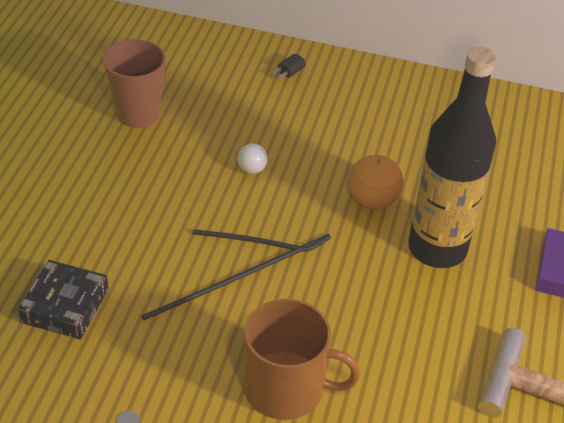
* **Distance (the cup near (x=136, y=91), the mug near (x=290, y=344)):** 0.42 m
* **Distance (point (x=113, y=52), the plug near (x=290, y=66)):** 0.26 m
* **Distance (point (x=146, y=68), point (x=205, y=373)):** 0.48 m
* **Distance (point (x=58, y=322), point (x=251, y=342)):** 0.22 m
